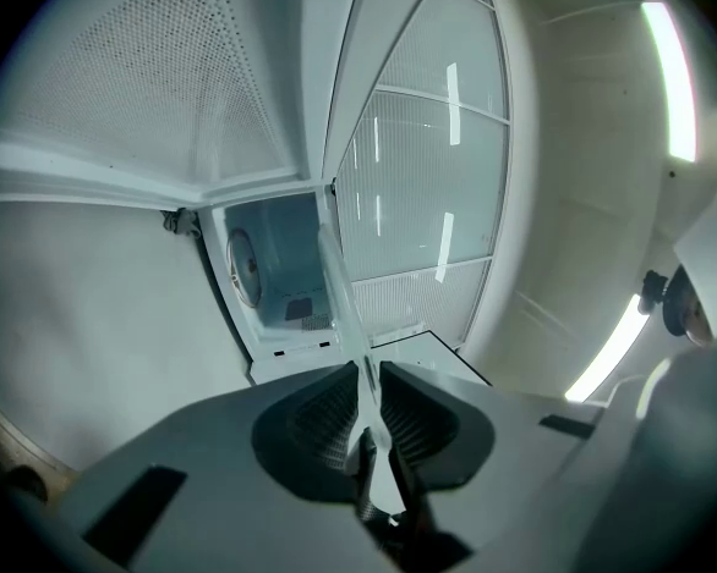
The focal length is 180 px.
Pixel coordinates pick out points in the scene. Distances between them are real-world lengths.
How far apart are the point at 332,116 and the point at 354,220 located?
943mm

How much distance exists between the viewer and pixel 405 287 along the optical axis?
4.319 ft

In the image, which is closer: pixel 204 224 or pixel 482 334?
pixel 204 224

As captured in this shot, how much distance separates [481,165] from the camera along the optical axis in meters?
0.98

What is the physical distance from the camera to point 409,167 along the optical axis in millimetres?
911

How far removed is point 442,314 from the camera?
1579 millimetres

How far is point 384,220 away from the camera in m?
1.04

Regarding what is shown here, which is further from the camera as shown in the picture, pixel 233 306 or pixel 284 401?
pixel 233 306

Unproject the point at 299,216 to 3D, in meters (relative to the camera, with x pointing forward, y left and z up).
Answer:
(0.506, 0.175, 0.203)

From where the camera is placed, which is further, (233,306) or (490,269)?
(490,269)

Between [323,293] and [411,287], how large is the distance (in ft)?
3.03

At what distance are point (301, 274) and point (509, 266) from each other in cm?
197.5

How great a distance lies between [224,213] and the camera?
0.28 metres

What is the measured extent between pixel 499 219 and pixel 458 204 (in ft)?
1.68

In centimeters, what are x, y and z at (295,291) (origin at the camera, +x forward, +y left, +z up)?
(57.9, 20.2, -1.7)

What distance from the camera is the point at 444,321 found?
1644 mm

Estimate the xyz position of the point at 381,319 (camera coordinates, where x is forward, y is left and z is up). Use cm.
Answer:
(141.1, -17.4, -25.7)

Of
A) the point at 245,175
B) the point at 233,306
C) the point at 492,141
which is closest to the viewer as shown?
the point at 245,175

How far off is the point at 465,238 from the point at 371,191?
826 mm

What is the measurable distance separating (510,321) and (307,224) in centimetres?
264.9

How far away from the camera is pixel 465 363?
105.1cm

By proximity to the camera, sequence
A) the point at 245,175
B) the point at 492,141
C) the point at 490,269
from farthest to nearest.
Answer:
the point at 490,269
the point at 492,141
the point at 245,175

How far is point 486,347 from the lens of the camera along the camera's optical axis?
217.3cm
